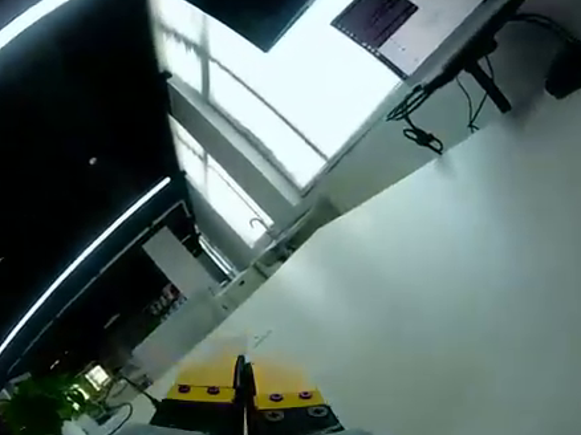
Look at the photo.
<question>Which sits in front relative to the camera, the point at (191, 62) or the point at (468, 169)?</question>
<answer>the point at (468, 169)</answer>
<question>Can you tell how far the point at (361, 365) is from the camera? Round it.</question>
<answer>19 centimetres</answer>
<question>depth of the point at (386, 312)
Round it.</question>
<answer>24 centimetres</answer>
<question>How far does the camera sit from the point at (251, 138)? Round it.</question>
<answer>215 centimetres</answer>
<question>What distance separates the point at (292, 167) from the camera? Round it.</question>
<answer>202 centimetres</answer>
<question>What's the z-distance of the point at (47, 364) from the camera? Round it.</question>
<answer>333 centimetres</answer>
